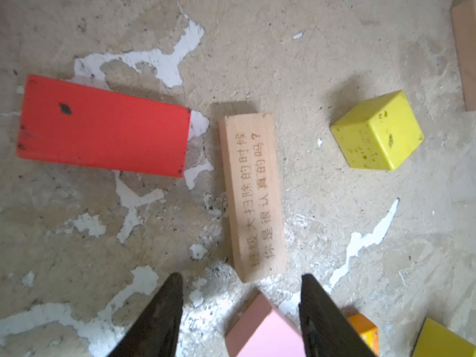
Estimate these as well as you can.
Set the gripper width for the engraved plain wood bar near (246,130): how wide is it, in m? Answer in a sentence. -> The physical width of the engraved plain wood bar near (246,130) comes out to 0.027 meters.
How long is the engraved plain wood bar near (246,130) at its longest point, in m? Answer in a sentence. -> From one end to the other, the engraved plain wood bar near (246,130) is roughly 0.075 meters.
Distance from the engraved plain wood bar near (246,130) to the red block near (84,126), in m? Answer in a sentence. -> The Euclidean distance from the red block near (84,126) to the engraved plain wood bar near (246,130) measures 0.067 meters.
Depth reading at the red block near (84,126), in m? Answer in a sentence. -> The camera is separated from the red block near (84,126) by 0.090 meters.
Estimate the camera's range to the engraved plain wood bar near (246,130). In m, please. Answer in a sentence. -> The engraved plain wood bar near (246,130) lies at roughly 0.112 meters from the camera.
